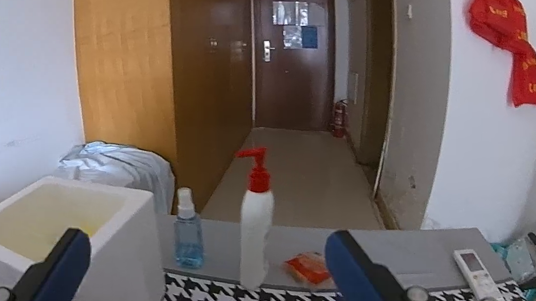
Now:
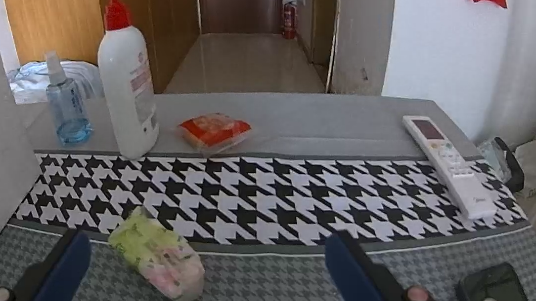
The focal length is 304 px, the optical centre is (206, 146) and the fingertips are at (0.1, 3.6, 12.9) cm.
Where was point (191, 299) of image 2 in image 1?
out of view
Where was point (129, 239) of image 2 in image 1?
out of view
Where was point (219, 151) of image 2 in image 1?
[321, 287]
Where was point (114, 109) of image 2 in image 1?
[245, 253]
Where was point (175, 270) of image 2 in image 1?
out of view
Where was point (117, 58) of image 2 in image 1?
[260, 216]
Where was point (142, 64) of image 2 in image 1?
[271, 216]
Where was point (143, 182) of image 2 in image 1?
out of view
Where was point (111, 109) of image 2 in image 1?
[242, 252]
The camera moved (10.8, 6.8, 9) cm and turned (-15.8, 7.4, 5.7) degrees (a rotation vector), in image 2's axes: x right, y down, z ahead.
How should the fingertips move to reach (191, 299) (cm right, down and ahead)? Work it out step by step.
In image 1: out of view, so can't triangulate
Depth by eye: about 19.6 cm
Right of the camera: about -1.1 cm
Down from the camera: about 10.9 cm
From the fingertips = (right, down, depth) - fingertips = (-1.1, 10.9, 19.6) - (0.1, 3.6, 12.9) = (-1.2, 7.3, 6.7) cm
Between the fingers? no
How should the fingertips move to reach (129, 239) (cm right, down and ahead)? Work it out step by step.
In image 1: out of view, so can't triangulate
Depth by eye: about 21.0 cm
Right of the camera: about -5.6 cm
Down from the camera: about 6.8 cm
From the fingertips = (right, down, depth) - fingertips = (-5.6, 6.8, 21.0) - (0.1, 3.6, 12.9) = (-5.7, 3.2, 8.1) cm
Between the fingers? no
